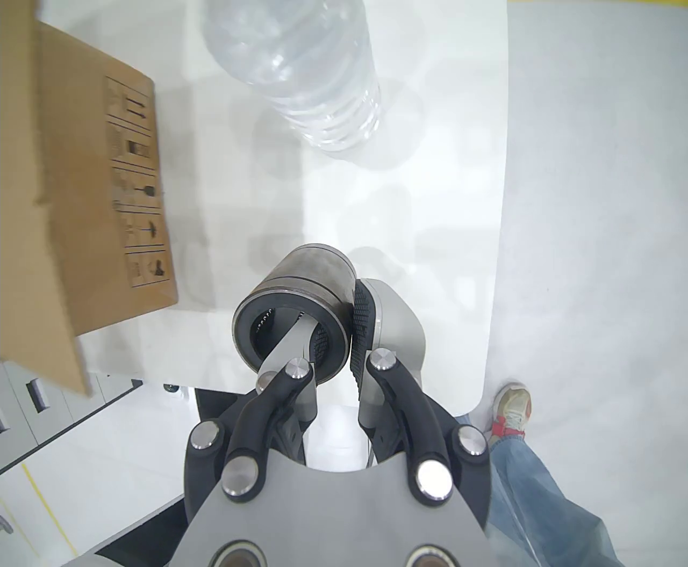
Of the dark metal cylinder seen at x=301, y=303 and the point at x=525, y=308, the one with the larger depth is the point at x=525, y=308.
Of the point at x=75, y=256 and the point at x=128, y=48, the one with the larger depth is the point at x=128, y=48.
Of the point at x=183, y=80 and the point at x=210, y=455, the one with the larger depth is the point at x=183, y=80.
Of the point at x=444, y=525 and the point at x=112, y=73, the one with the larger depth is the point at x=112, y=73.
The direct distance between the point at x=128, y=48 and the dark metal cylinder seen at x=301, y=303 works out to 37.6 cm.
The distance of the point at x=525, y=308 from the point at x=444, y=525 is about 87.5 cm.
